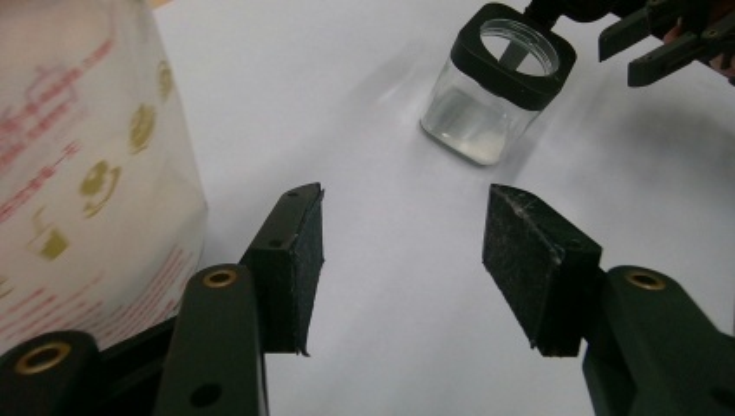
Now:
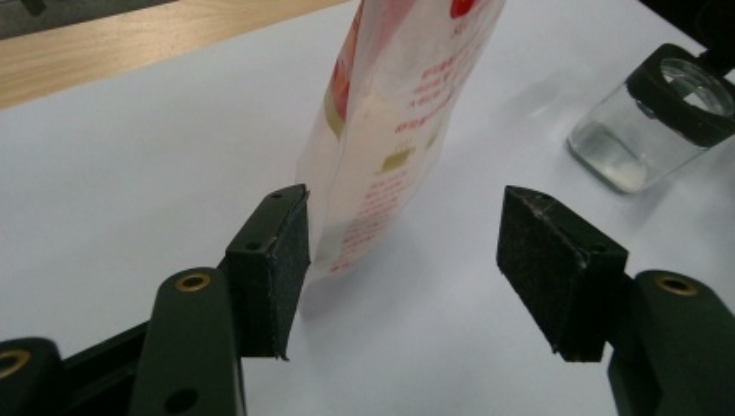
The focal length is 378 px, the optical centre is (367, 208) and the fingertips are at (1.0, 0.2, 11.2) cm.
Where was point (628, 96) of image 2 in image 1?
[457, 70]
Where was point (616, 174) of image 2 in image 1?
[471, 148]
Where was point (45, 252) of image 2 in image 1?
out of view
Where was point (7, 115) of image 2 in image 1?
out of view
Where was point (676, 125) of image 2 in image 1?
[504, 94]
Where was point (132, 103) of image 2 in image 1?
out of view
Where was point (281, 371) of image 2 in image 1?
out of view
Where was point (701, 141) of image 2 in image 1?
[529, 106]
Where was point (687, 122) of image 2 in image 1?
[512, 90]
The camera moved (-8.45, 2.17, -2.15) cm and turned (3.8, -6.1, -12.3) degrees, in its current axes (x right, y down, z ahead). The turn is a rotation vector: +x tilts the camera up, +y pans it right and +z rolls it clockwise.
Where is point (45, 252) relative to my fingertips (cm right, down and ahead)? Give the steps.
Same point in image 1: out of view, so can't triangulate
Depth by eye: about 18.4 cm
Right of the camera: about -15.9 cm
Down from the camera: about 2.2 cm
Offset = (right, down, depth) - fingertips = (-15.9, 2.2, 18.4) - (1.0, 0.2, 11.2) = (-16.9, 2.0, 7.2) cm
Is that point where the fingertips would close? no
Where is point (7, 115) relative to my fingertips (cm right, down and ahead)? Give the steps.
Same point in image 1: out of view, so can't triangulate
Depth by eye: about 21.4 cm
Right of the camera: about -20.6 cm
Down from the camera: about -5.3 cm
Offset = (right, down, depth) - fingertips = (-20.6, -5.3, 21.4) - (1.0, 0.2, 11.2) = (-21.6, -5.5, 10.2) cm
Is that point where the fingertips would close? no
